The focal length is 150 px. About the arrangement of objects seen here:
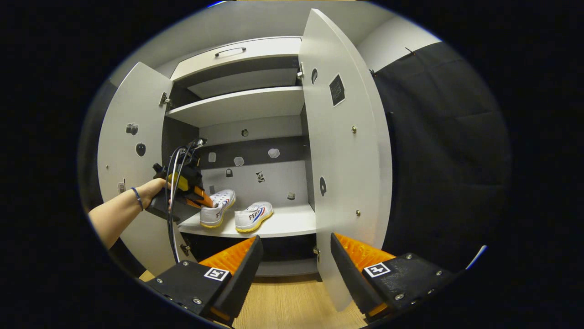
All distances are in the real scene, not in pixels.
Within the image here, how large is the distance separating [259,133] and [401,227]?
1.096 metres

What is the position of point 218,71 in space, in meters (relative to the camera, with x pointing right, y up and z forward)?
(-0.275, 0.405, 0.365)

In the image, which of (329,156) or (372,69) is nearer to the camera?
(329,156)

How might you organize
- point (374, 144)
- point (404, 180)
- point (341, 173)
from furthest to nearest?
1. point (404, 180)
2. point (341, 173)
3. point (374, 144)

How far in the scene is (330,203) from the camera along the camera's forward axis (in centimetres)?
24.4

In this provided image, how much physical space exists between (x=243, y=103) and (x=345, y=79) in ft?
1.340

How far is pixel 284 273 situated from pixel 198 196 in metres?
0.389

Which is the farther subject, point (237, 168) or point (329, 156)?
point (237, 168)

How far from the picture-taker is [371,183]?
121mm

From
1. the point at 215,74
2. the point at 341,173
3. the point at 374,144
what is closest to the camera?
the point at 374,144

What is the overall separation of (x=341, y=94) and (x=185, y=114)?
523mm

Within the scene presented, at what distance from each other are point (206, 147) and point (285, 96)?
46.1 cm

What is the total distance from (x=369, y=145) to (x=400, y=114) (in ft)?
3.113

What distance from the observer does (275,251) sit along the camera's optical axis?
0.512 meters

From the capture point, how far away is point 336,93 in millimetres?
161

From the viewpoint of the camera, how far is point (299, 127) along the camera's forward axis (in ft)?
2.136

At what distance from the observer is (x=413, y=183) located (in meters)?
0.661

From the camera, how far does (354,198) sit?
155 mm

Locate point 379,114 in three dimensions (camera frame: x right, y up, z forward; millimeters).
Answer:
(76, 53, 104)

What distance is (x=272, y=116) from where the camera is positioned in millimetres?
622

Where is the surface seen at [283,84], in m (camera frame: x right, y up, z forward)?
(-0.047, 0.448, 0.584)

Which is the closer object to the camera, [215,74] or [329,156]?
[329,156]

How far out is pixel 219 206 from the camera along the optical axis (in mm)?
367
